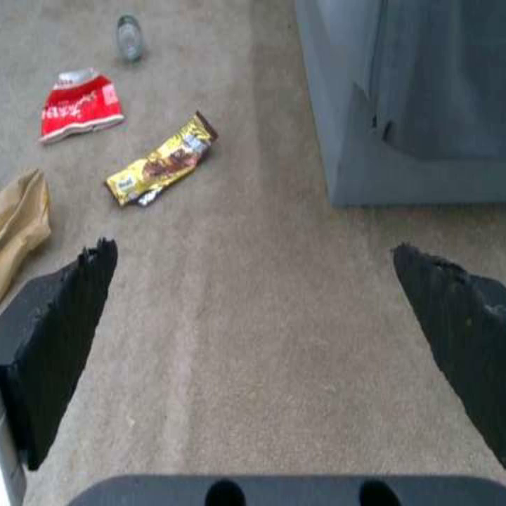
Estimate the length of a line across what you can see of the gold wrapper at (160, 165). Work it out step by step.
Real size ≈ 19.7 cm
Opposite edges: (116, 199), (212, 128)
Size in pixels = sqrt((212 - 116)^2 + (199 - 128)^2) = 119 px
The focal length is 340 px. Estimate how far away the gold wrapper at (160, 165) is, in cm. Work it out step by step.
Depth = focal length * real size / size in pixels = 340 * 19.7 / 119 = 56.3 cm
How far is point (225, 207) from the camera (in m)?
0.567
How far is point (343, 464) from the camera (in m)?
0.367
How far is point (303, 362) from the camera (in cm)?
42.7
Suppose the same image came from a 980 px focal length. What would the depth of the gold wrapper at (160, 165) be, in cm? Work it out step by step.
Depth = focal length * real size / size in pixels = 980 * 19.7 / 119 = 162.2 cm
